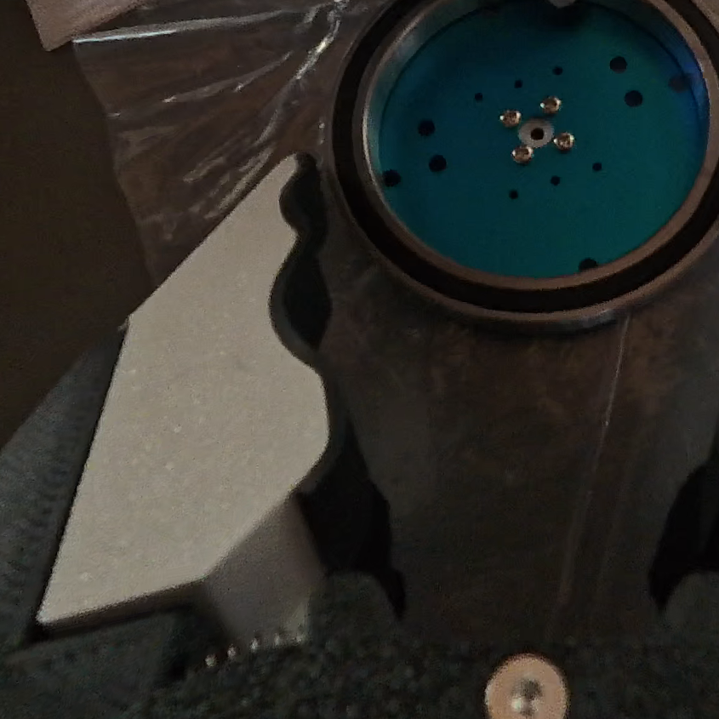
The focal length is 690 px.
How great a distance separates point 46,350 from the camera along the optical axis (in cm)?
18.5

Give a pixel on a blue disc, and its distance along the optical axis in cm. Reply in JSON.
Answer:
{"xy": [537, 144], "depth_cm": 14.6}

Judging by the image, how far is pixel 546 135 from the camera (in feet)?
0.479

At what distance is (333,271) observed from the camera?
165 millimetres

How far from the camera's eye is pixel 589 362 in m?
0.145

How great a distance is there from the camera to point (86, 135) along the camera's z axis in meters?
0.191

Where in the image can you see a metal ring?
(537, 299)

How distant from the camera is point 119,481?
0.082 meters

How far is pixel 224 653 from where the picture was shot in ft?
0.248

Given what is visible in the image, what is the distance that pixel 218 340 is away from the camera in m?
0.096
